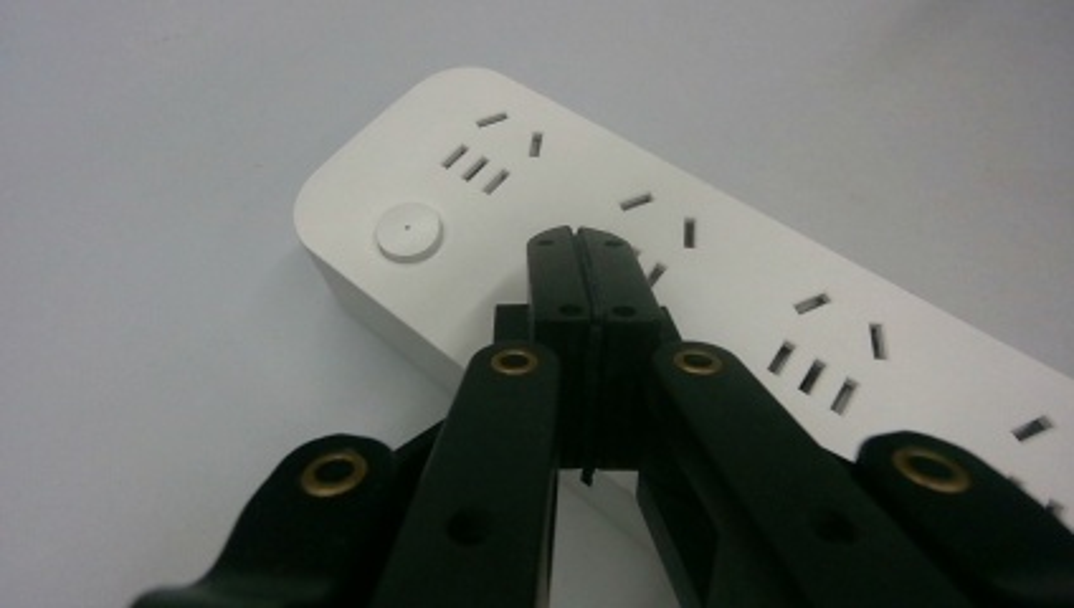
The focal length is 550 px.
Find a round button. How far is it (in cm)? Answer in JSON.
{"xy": [409, 226], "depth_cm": 12.0}
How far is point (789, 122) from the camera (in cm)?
17.3
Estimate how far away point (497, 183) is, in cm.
12.8
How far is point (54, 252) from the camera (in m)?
0.161
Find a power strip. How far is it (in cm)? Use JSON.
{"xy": [480, 168], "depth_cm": 13.2}
